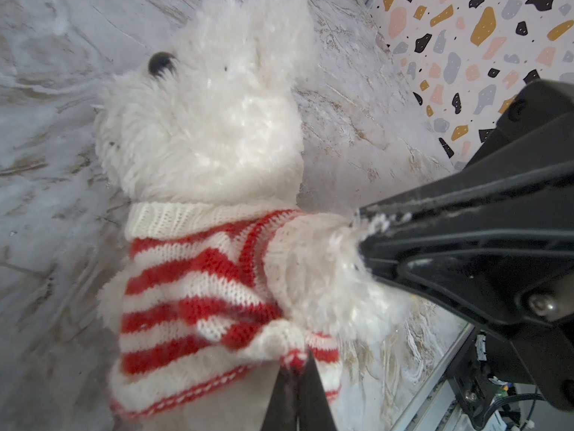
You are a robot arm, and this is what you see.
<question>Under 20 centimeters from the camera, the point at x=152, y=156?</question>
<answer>yes</answer>
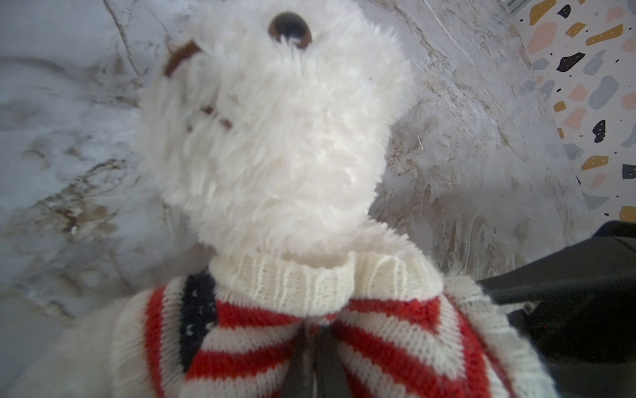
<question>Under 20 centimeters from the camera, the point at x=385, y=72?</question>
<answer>yes</answer>
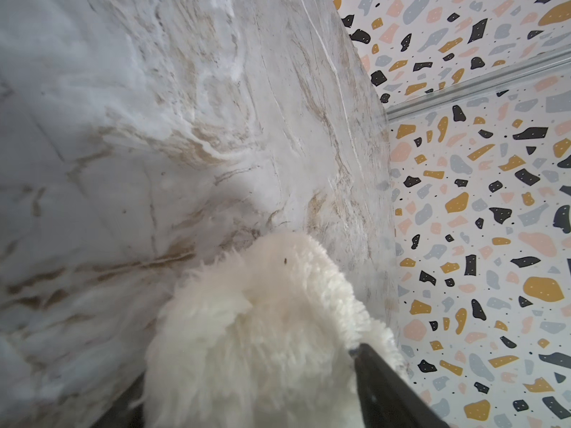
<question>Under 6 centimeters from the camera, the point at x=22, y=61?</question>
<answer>no</answer>
